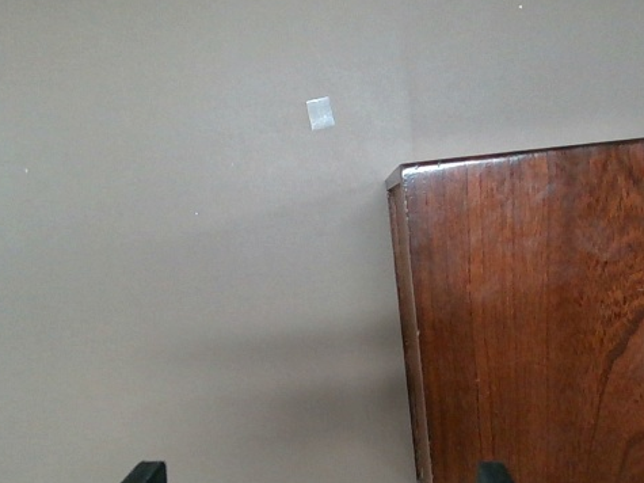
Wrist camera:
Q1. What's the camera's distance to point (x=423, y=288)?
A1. about 34.7 centimetres

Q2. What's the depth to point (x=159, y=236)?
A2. about 56.7 centimetres

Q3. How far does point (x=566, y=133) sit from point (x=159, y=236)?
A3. about 43.9 centimetres

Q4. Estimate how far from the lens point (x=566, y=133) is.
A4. about 53.6 centimetres

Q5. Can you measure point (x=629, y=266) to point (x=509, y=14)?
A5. about 31.4 centimetres

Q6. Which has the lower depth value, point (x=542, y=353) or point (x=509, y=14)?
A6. point (x=542, y=353)

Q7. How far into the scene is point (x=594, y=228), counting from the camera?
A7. about 33.8 centimetres

